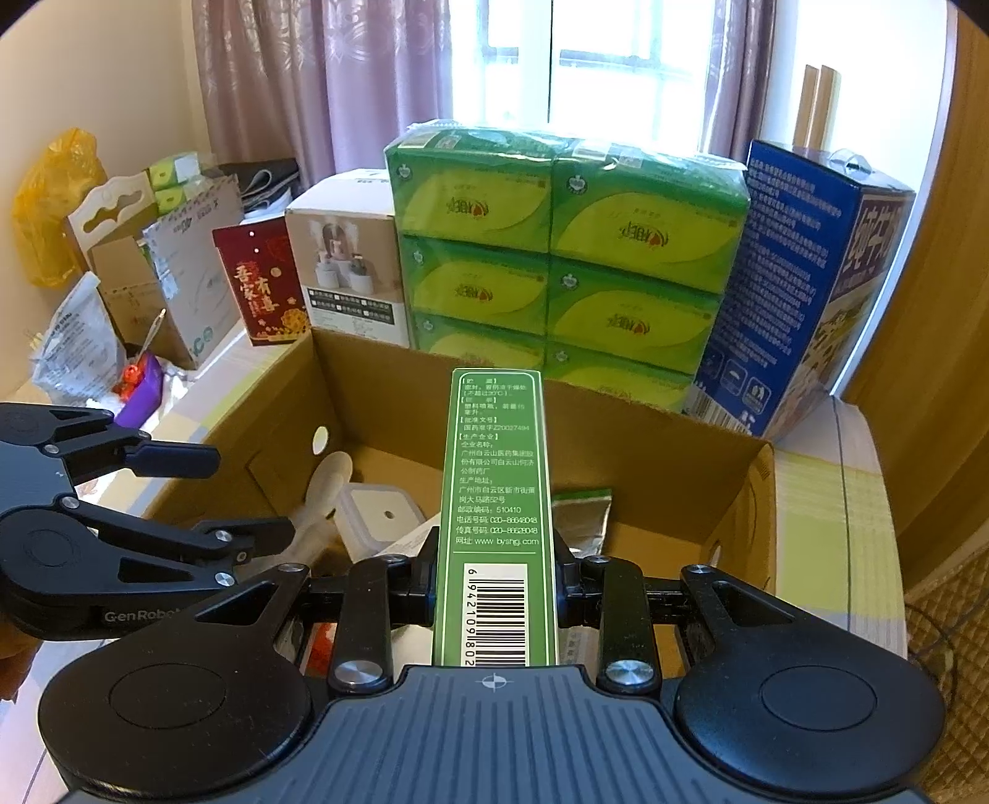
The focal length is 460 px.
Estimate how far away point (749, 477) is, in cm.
25.2
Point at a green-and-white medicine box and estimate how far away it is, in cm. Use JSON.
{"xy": [495, 483], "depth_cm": 11.8}
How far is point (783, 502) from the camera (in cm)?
36.6
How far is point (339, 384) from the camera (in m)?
0.359
